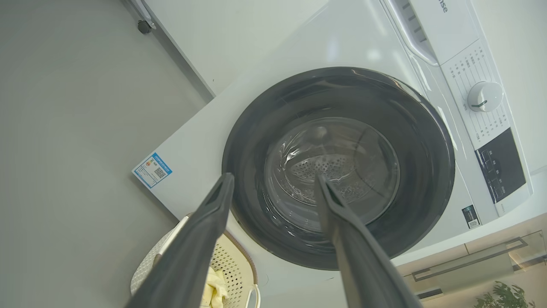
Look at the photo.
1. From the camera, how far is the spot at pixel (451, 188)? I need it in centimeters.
40.3
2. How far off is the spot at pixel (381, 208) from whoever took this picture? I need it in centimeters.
48.0
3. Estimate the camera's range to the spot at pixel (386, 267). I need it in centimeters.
6.1
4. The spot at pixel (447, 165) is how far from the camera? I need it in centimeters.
39.2
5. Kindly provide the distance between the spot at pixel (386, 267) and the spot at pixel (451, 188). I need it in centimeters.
46.9
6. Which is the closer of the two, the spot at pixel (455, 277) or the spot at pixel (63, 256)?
spot at pixel (63, 256)
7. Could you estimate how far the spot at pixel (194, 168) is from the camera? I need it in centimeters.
52.5
